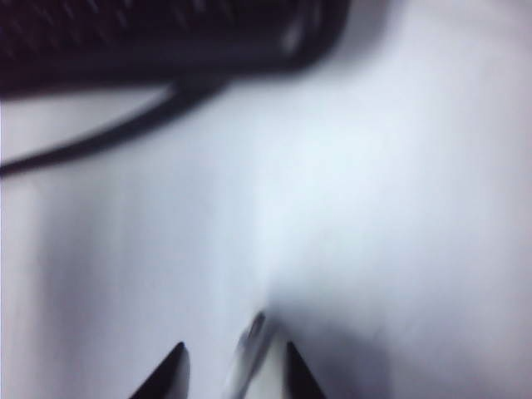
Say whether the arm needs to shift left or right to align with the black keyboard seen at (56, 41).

Left.

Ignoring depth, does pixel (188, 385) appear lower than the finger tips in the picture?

Yes.

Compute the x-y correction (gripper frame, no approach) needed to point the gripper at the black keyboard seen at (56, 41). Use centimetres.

8.4 centimetres left; 5.4 centimetres up.

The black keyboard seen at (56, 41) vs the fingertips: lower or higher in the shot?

Higher.

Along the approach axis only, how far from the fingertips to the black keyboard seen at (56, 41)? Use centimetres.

Approximately 10.7 centimetres.

